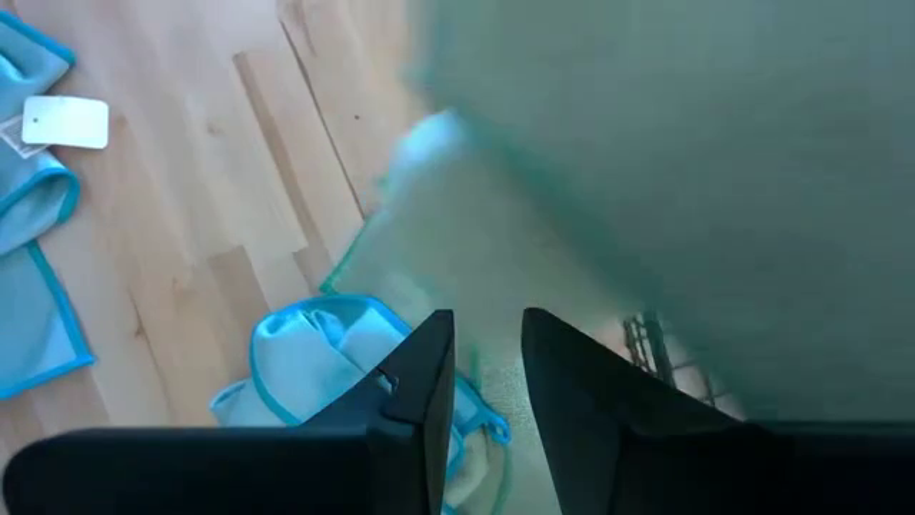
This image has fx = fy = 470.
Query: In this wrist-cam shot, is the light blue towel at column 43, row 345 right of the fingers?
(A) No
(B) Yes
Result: (A) No
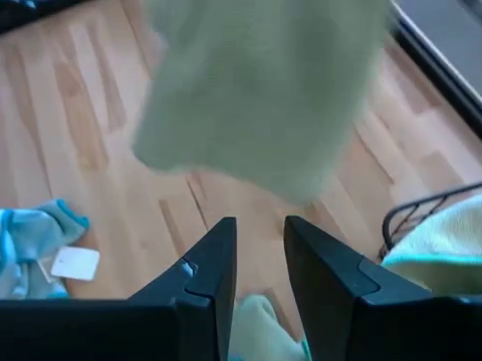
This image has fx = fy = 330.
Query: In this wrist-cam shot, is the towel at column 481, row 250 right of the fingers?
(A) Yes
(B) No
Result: (A) Yes
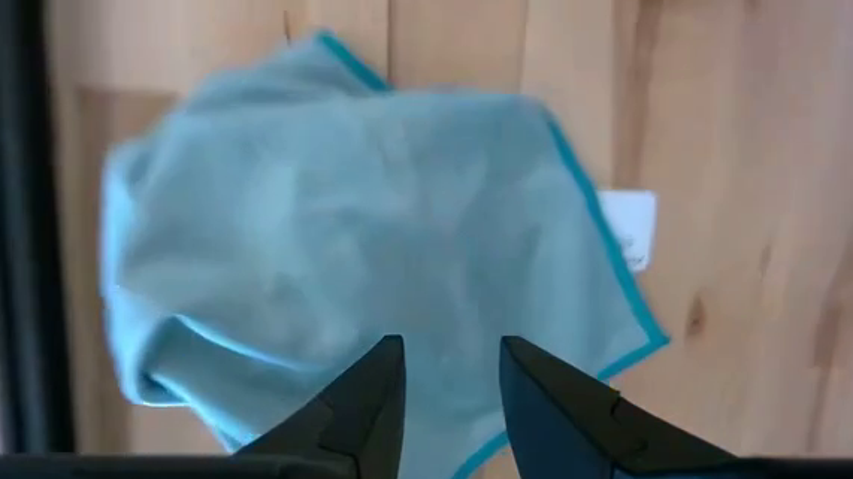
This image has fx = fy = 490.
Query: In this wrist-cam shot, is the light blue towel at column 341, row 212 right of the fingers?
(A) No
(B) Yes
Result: (A) No
